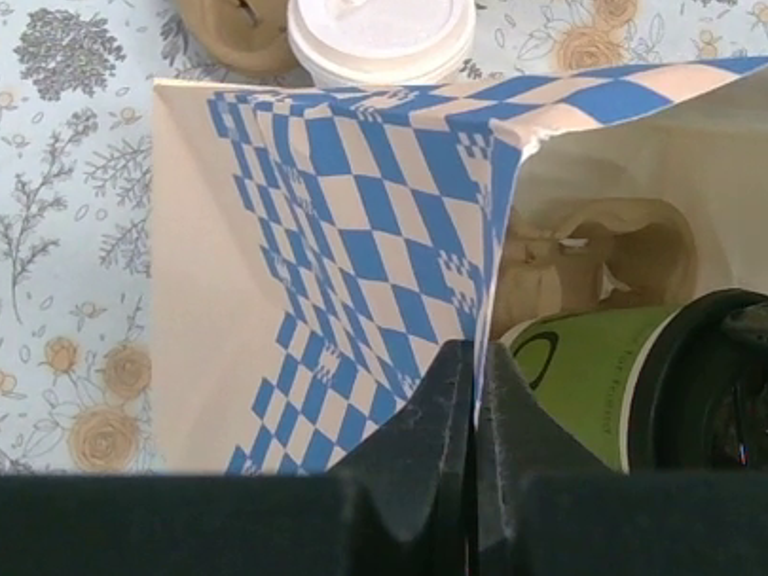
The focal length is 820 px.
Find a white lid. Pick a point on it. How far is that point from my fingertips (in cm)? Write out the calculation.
Where the fingertips would meet: at (479, 346), depth ≈ 14.9 cm
White lid: at (384, 6), depth ≈ 39.4 cm
Forward = object depth - fingertip depth = 39.4 - 14.9 = 24.5 cm
Right of the fingertips ≈ -5.0 cm
Down from the fingertips ≈ -13.4 cm
Straight-line distance = √(forward² + right² + down²) = √(24.5² + (-5.0)² + (-13.4)²) = 28.4 cm
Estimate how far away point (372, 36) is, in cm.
38.8
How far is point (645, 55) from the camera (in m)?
0.52
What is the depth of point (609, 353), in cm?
26.7
